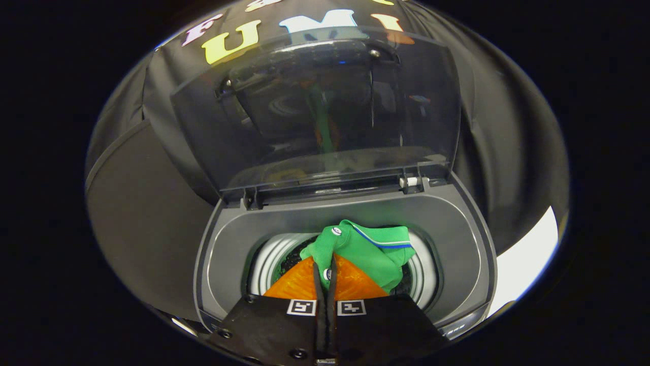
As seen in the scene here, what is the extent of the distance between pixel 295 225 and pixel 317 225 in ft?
0.121

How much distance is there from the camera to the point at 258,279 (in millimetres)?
223

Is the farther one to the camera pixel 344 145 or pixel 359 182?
pixel 359 182

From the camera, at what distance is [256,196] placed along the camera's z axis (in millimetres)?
241

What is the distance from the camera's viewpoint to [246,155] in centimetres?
19.8

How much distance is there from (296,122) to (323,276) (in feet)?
0.569

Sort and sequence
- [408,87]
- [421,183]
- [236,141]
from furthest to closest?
[421,183]
[236,141]
[408,87]

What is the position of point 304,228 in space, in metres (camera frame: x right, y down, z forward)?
(-0.041, 0.074, 0.271)

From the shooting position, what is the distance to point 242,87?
13.1cm

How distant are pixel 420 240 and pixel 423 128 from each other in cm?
20.0

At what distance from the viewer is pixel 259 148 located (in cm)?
19.3

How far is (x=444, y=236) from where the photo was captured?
18.9 cm

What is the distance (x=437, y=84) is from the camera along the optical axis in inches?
4.94

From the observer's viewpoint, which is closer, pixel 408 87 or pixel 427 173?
pixel 408 87

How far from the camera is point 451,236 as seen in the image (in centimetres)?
17.4

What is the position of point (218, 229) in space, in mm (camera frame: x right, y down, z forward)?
(-179, 73, 218)

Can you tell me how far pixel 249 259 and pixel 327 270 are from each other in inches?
8.09

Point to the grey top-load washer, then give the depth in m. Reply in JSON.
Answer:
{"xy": [457, 229], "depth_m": 0.166}
